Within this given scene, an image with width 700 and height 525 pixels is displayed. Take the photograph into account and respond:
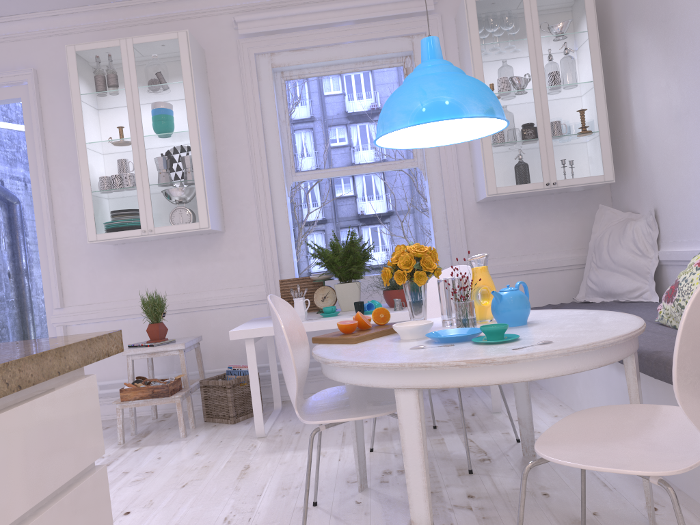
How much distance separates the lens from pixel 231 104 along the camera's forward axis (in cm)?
434

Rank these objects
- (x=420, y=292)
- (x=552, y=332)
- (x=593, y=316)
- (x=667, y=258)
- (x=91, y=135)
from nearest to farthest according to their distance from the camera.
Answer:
(x=552, y=332) < (x=593, y=316) < (x=420, y=292) < (x=667, y=258) < (x=91, y=135)

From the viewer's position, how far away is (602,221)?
4055 millimetres

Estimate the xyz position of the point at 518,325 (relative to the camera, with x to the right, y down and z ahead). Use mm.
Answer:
(598, 222, 2151)

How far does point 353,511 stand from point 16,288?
4.13 m

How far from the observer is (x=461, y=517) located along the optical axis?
82.8 inches

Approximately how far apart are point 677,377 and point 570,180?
2.91m

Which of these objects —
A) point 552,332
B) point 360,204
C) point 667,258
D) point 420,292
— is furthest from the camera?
point 360,204

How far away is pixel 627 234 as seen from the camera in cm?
379

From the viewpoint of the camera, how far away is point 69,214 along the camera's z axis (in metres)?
4.38

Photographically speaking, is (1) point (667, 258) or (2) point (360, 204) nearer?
(1) point (667, 258)

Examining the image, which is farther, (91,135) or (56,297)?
(56,297)

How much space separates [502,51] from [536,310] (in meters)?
2.05

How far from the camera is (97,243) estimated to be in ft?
13.4

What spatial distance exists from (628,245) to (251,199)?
8.29ft

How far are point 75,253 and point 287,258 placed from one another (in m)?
1.53

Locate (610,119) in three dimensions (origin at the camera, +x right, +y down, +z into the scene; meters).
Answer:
(1.77, -0.97, 4.13)

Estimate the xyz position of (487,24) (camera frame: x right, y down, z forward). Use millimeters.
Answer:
(882, -1521, 3882)

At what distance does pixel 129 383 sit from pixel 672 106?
3559mm

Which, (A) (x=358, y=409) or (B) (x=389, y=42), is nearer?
(A) (x=358, y=409)

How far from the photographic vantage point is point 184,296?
435 cm

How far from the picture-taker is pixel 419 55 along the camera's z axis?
433 centimetres

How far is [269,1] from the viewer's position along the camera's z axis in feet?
14.1
